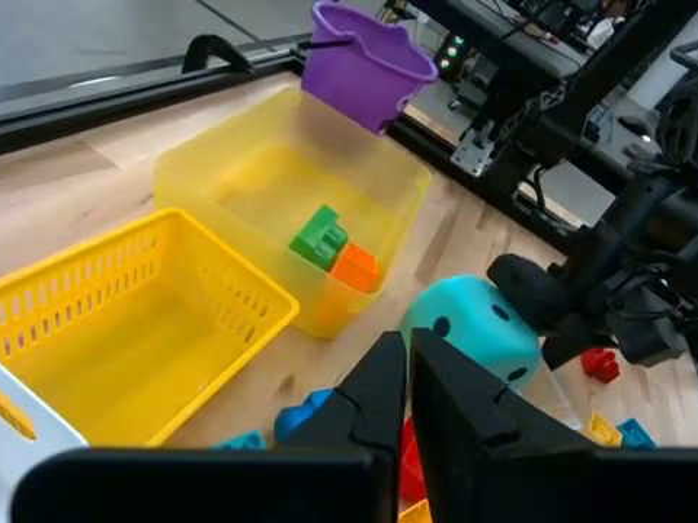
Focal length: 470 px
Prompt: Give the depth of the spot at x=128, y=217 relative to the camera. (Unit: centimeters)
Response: roughly 37.7 centimeters

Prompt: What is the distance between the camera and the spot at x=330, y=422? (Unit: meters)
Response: roughly 0.064 meters

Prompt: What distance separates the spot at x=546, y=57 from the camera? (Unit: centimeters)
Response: roughly 108.2 centimeters

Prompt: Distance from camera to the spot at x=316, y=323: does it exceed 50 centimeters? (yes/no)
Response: no

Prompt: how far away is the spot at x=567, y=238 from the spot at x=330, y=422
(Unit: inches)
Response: roughly 28.2 inches

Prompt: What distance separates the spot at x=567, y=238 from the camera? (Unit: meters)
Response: roughly 0.696 meters

